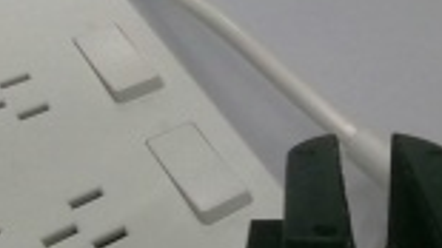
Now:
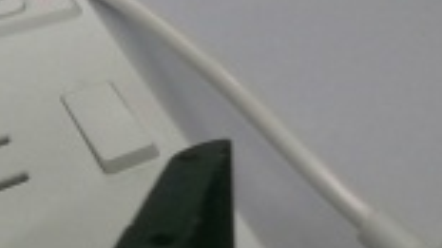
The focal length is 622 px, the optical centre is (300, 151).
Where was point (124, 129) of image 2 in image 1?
[131, 64]
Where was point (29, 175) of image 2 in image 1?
[50, 105]
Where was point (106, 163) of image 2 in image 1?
[117, 94]
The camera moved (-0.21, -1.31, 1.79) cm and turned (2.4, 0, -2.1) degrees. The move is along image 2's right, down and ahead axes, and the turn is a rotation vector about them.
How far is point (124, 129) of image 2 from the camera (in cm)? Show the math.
In image 1: (131, 64)
Lens distortion: small
With the camera's turn undone = (131, 64) rotated by (-2.4, 0, 2.1) degrees = (135, 84)
Parallax in y = 84 − 129 = -45 px
Pixels from centre = 84 − 151 = -67 px
Depth = (focal length × move down − pixels from centre × move ahead) / parallax = (622 × (-1.31) − (-67) × 1.79) / (-45) = (-814.82 − (-119.93)) / (-45) = -694.89 / (-45) = 15.4 cm
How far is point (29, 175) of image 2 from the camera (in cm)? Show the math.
In image 1: (50, 105)
Lens distortion: small
With the camera's turn undone = (50, 105) rotated by (-2.4, 0, 2.1) degrees = (52, 122)
Parallax in y = 122 − 175 = -53 px
Pixels from centre = 122 − 151 = -29 px
Depth = (focal length × move down − pixels from centre × move ahead) / parallax = (622 × (-1.31) − (-29) × 1.79) / (-53) = (-814.82 − (-51.91)) / (-53) = -762.91 / (-53) = 14.4 cm
